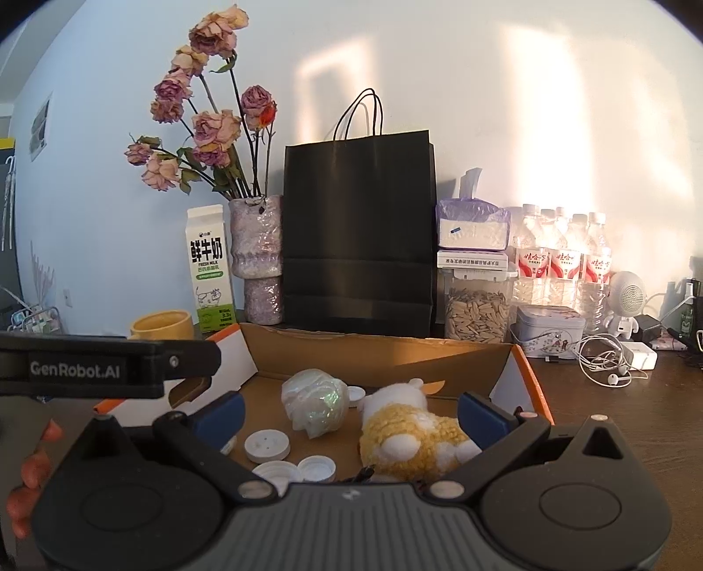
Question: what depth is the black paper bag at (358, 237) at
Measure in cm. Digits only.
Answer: 50.4

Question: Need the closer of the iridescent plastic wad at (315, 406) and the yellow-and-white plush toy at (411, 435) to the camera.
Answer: yellow-and-white plush toy

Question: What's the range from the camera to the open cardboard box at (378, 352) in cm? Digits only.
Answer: 35.2

